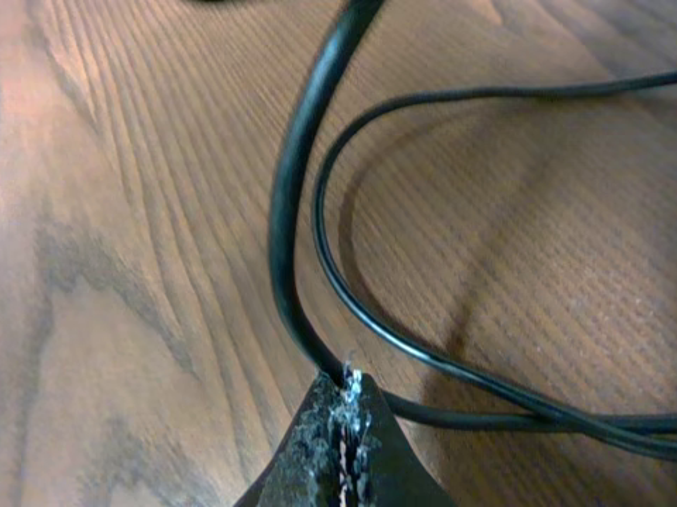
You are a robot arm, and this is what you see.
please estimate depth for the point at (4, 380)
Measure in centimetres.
16.9 centimetres or so.
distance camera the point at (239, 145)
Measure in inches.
It's 7.9 inches away.
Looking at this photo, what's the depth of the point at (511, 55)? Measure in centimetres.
I'd estimate 19.0 centimetres.
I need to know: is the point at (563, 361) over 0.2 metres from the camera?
no
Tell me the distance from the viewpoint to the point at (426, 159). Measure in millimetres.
Depth: 173 millimetres.
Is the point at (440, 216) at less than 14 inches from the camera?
yes
